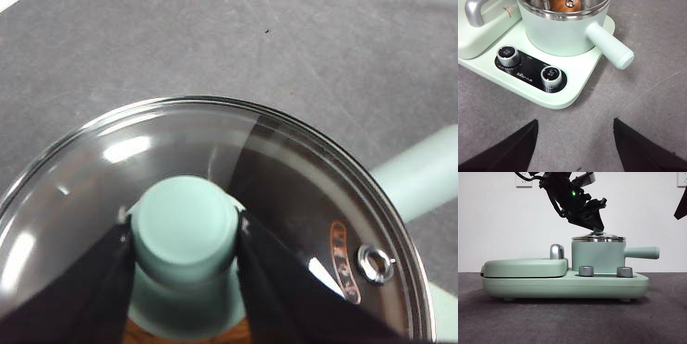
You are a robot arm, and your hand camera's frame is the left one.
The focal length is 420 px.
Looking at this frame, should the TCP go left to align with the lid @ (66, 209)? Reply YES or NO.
YES
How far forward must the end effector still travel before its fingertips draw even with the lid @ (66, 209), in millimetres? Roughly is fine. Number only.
50
